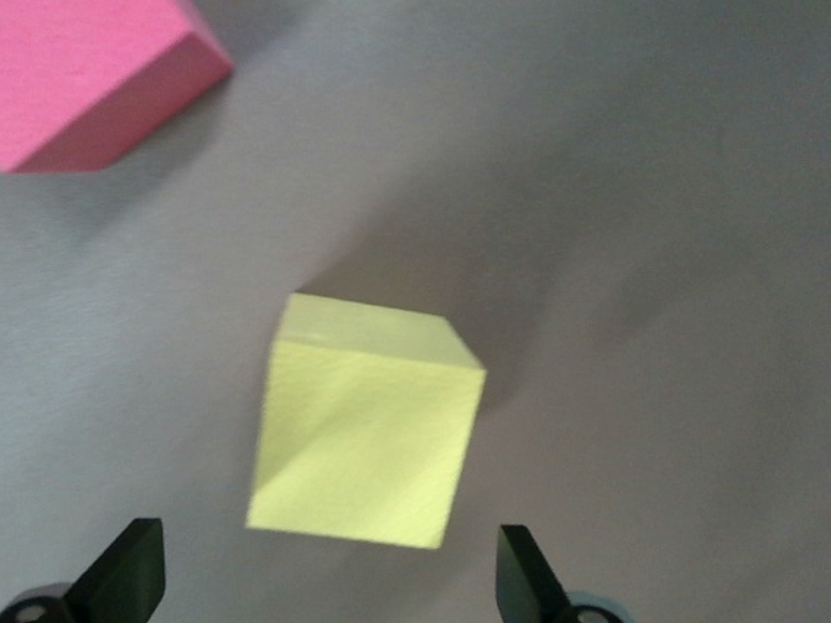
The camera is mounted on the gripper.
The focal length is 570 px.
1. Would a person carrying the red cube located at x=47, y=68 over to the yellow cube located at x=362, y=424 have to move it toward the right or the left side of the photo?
right
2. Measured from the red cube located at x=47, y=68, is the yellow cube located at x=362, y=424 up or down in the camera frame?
down
